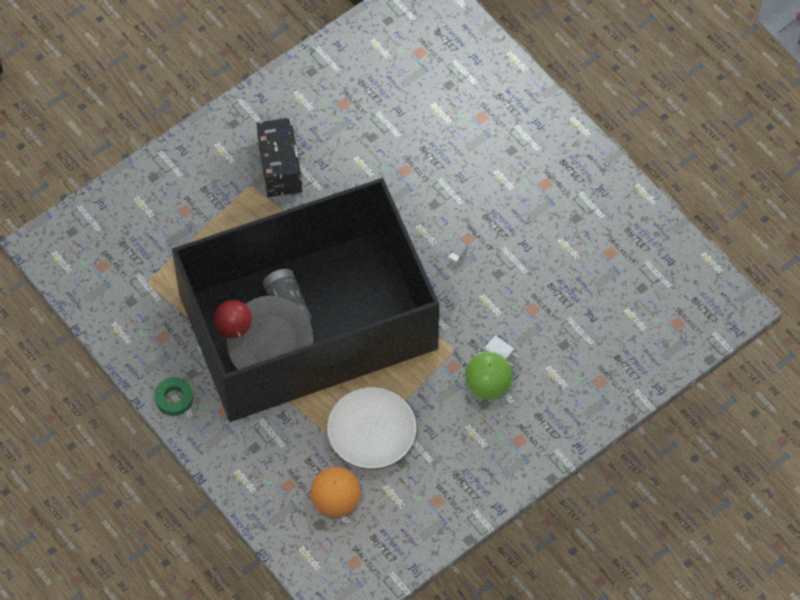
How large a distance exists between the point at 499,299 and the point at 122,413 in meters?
1.203

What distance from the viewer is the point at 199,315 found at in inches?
168.94

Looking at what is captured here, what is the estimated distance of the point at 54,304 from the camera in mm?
4494

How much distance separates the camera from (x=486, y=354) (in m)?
4.373

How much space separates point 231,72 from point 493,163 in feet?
4.320

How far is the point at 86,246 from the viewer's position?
454.7 centimetres

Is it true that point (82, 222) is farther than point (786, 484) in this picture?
No

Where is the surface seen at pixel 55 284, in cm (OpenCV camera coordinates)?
(-59.9, -2.7, 451.2)

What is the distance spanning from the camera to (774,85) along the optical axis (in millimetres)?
5777

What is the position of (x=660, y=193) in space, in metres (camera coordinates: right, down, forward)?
(0.461, -0.188, 4.595)

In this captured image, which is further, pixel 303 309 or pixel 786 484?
pixel 786 484

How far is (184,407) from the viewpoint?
4.382 metres

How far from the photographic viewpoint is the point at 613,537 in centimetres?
527.8

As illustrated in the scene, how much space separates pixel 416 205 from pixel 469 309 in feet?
0.741

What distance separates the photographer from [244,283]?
450.7 centimetres

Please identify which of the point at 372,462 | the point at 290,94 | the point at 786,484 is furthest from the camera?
the point at 786,484

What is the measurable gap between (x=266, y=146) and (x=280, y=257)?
20.5 centimetres
